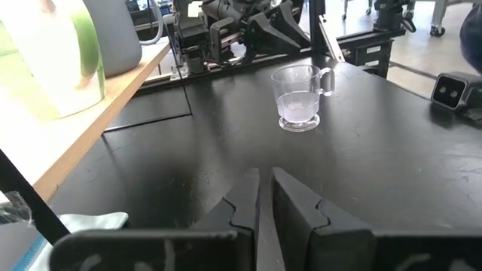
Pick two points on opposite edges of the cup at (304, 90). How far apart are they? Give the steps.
Actual size ≈ 10.0 cm
Edge pixels: (301, 65), (310, 129)
Apparent size = √((310 - 301)² + (129 - 65)²) = 65 px
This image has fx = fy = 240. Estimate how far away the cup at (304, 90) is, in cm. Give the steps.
Distance from the camera = focal length · actual size / apparent size = 240 · 10.0 / 65 = 36.9 cm
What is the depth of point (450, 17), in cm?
345.6
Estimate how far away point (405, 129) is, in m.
0.333
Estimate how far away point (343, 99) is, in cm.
43.8
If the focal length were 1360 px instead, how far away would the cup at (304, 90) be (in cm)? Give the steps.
Distance from the camera = focal length · actual size / apparent size = 1360 · 10.0 / 65 = 209.2 cm
